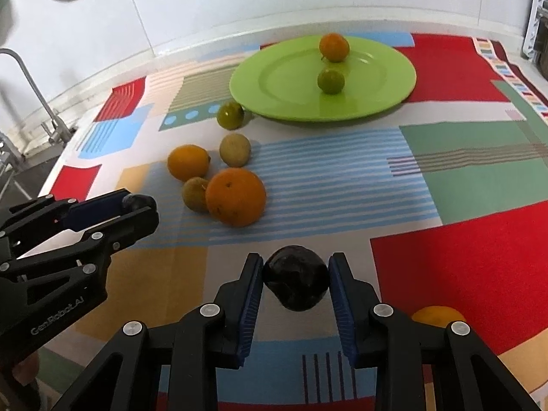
**Question:** In the real world, how wide is the dark fruit located at <296, 284> in inches? Roughly is fine.
**Answer:** 1 inch.

